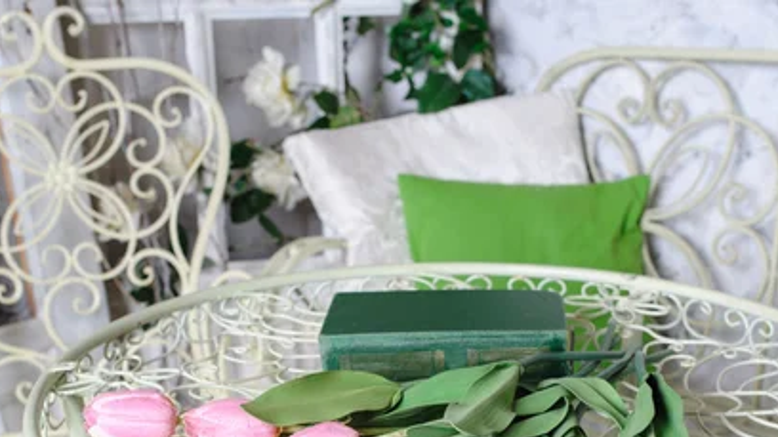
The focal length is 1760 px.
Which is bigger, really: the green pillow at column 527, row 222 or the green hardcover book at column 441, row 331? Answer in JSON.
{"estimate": "green pillow"}
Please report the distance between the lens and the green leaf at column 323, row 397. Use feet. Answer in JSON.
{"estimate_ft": 4.7}
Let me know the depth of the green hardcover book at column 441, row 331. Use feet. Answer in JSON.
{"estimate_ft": 5.1}
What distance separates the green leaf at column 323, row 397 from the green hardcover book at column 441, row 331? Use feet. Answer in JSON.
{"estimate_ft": 0.5}
